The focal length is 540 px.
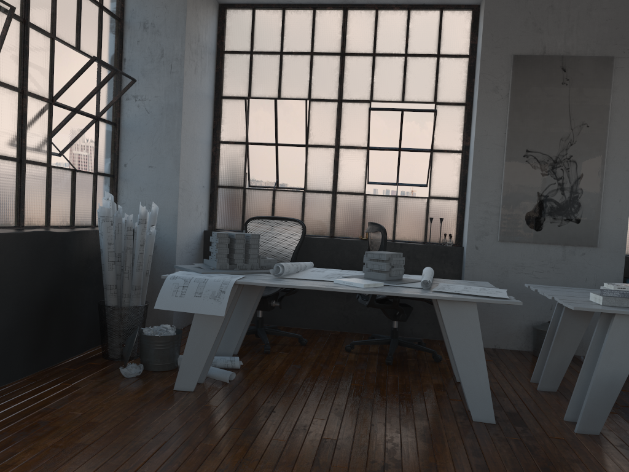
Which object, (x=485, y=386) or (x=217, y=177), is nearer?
(x=485, y=386)

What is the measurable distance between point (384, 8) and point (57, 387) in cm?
433

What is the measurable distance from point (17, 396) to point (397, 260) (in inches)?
94.6

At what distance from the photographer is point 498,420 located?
310cm

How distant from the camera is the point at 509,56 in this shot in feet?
15.8

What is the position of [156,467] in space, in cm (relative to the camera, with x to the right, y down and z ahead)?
(-67, 91, 229)

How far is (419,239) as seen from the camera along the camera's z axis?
532cm

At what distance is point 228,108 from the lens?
5521mm

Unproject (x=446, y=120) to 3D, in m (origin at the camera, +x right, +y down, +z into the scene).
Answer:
(1.27, -1.25, 5.23)

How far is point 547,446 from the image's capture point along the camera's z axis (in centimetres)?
276

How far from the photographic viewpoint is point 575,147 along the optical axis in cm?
476

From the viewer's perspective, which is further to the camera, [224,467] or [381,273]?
[381,273]

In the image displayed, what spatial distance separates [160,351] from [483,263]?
293 centimetres

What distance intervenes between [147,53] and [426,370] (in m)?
3.53

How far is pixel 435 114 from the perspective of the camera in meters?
4.95

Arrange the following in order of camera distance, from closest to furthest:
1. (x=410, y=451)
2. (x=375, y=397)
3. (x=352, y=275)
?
(x=410, y=451) < (x=375, y=397) < (x=352, y=275)

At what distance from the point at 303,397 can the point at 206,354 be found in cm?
64

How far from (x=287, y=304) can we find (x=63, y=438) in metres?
3.01

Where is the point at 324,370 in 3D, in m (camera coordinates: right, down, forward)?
(0.07, 0.86, 3.92)

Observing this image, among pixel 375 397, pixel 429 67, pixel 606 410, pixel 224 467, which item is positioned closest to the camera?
pixel 224 467

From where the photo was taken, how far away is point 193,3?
4.79m

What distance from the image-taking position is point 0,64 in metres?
3.37

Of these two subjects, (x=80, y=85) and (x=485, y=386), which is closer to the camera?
(x=485, y=386)
